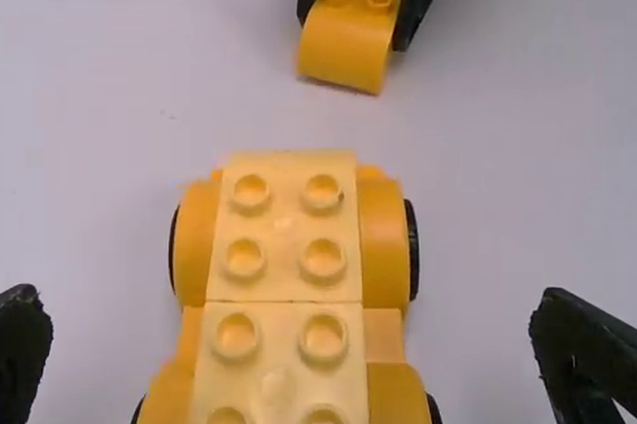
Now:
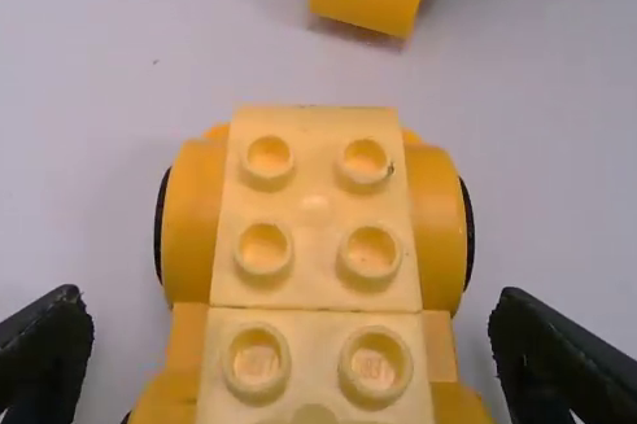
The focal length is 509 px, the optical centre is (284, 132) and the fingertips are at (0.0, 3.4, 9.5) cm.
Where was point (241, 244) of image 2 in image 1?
[229, 255]
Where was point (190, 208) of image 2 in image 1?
[195, 233]
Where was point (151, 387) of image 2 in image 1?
[163, 369]
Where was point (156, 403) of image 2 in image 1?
[166, 381]
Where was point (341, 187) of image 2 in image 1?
[304, 211]
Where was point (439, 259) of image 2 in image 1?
[384, 265]
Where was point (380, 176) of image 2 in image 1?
[333, 202]
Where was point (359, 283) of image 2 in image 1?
[313, 281]
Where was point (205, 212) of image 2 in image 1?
[206, 235]
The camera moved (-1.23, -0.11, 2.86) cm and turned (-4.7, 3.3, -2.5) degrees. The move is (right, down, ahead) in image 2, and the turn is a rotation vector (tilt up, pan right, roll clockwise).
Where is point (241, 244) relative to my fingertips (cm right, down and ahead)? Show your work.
Same point in image 1: (229, 255)
Lens distortion: small
Corrected for the turn = (229, 255) rotated by (4.7, -3.3, 2.5) degrees = (196, 209)
Disparity in x = 196 − 241 = -45 px
Pixels from centre = 196 − 284 = -88 px
Depth = (focal length × move right − pixels from centre × move ahead) / disparity = (509 × (-1.23) − (-88) × 2.86) / (-45) = (-626.07 − (-251.68)) / (-45) = -374.39 / (-45) = 8.3 cm
Right of the camera = (x − centre x) × depth / focal length = (241 − 284) × 8.3 / 509 = -0.7 cm
Down from the camera = (y − centre y) × depth / focal length = (244 − 132) × 8.3 / 509 = 1.8 cm
Offset = (right, down, depth) − fingertips = (-0.7, 1.8, 8.3) − (0.0, 3.4, 9.5) = (-0.7, -1.6, -1.2) cm
Between the fingers? no
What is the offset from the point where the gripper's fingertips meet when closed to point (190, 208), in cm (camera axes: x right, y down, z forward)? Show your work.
Same point in image 1: (195, 233)
Lens distortion: small
Corrected for the turn = (195, 233) rotated by (4.7, -3.3, 2.5) degrees = (162, 187)
Disparity in x = 162 − 190 = -28 px
Pixels from centre = 162 − 284 = -122 px
Depth = (focal length × move right − pixels from centre × move ahead) / disparity = (509 × (-1.23) − (-122) × 2.86) / (-28) = (-626.07 − (-348.92)) / (-28) = -277.15 / (-28) = 9.9 cm
Right of the camera = (x − centre x) × depth / focal length = (190 − 284) × 9.9 / 509 = -1.8 cm
Down from the camera = (y − centre y) × depth / focal length = (208 − 132) × 9.9 / 509 = 1.5 cm
Offset = (right, down, depth) − fingertips = (-1.8, 1.5, 9.9) − (0.0, 3.4, 9.5) = (-1.8, -1.9, 0.4) cm
Between the fingers? maybe
